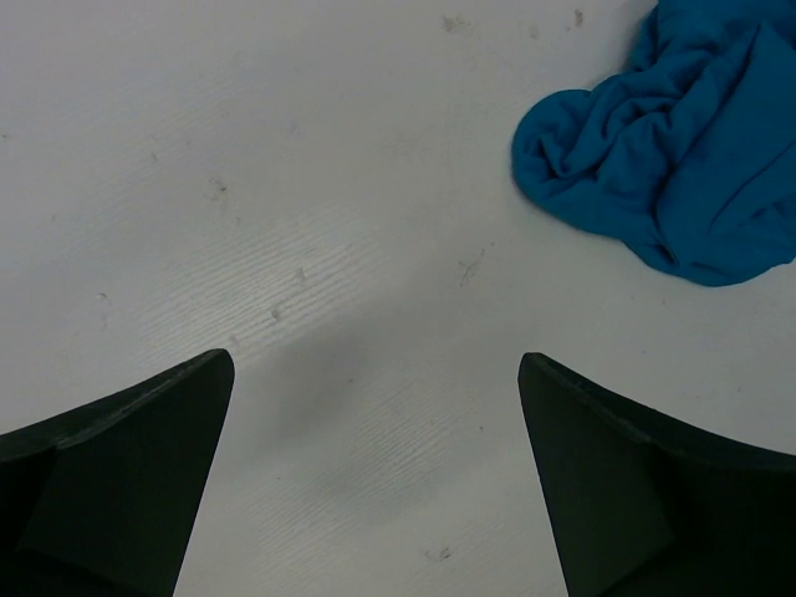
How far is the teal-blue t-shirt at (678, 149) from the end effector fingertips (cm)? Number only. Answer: 27.0
